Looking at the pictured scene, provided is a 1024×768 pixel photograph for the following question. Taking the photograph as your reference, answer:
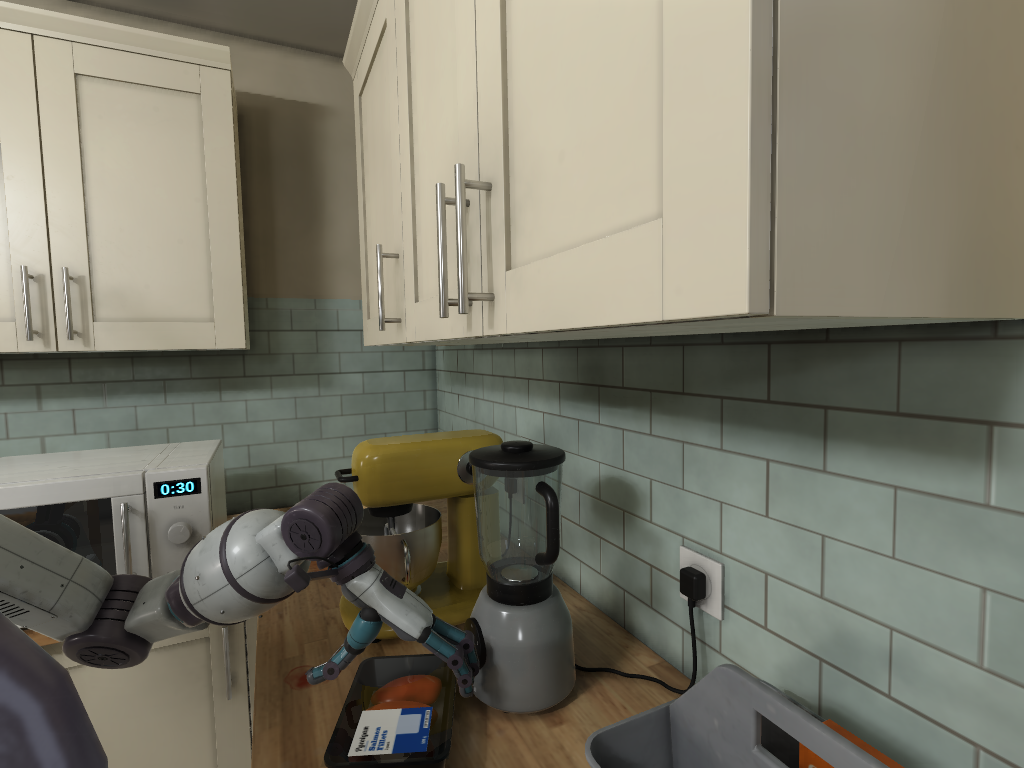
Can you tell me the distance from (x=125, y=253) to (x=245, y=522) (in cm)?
96.2

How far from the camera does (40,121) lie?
3.915 feet

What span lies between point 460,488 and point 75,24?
139.1cm

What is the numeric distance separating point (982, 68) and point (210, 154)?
1.523 meters

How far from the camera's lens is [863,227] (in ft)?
1.074

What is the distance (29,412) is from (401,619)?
1478 mm

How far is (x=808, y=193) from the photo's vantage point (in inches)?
11.96

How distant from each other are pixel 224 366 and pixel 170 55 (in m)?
0.855

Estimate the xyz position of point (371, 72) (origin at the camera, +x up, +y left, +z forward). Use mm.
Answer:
(739, 333, 1226)

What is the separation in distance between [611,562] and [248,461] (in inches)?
50.69

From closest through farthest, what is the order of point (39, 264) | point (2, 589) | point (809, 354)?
point (809, 354)
point (2, 589)
point (39, 264)

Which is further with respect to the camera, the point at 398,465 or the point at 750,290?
the point at 398,465

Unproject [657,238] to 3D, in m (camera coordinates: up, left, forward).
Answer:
(0.100, -0.100, 0.354)

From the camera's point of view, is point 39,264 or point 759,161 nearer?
point 759,161

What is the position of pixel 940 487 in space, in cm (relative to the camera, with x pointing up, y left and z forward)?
(-9.9, -40.9, 49.4)

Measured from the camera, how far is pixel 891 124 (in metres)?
0.334

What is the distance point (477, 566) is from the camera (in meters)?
1.062

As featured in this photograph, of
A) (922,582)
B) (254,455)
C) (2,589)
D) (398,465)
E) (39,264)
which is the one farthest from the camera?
(254,455)

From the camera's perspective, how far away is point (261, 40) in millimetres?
1661

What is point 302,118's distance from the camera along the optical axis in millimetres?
1728

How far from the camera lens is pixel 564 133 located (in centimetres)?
46.9

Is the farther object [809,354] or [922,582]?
[809,354]

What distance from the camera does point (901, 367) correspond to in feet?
1.704
